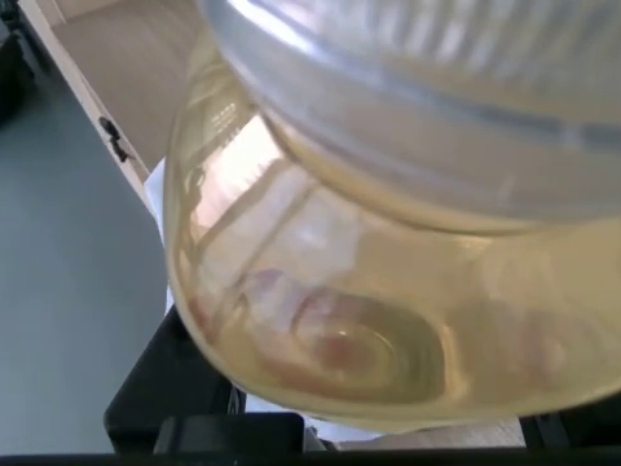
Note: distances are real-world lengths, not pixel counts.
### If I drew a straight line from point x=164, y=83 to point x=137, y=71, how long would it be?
49 mm

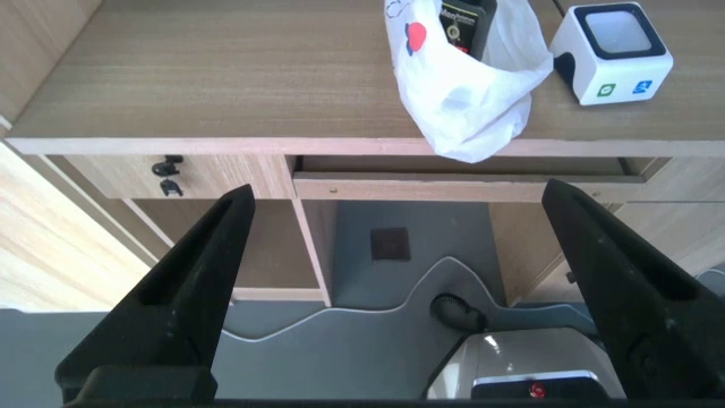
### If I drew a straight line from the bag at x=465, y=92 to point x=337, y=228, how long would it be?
821 mm

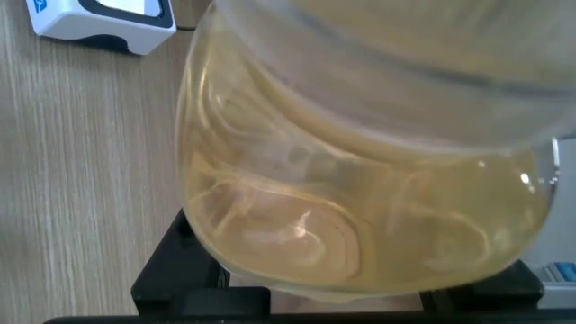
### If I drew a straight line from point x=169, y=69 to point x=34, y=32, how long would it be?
126 mm

